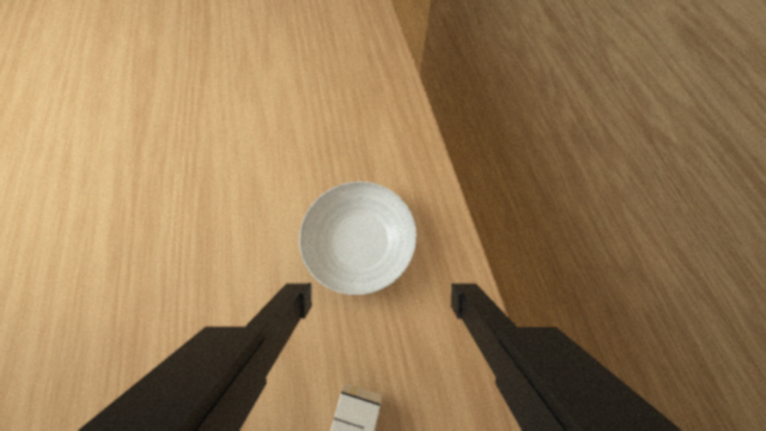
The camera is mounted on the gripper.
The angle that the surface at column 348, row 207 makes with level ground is 30 degrees.
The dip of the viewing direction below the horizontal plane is 70 degrees.
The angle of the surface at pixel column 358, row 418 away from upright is 90 degrees.
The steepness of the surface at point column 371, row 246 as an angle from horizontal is 0 degrees.
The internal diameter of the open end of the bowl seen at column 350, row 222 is 4.1 inches.
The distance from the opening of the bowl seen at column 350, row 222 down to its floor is 0.9 inches.
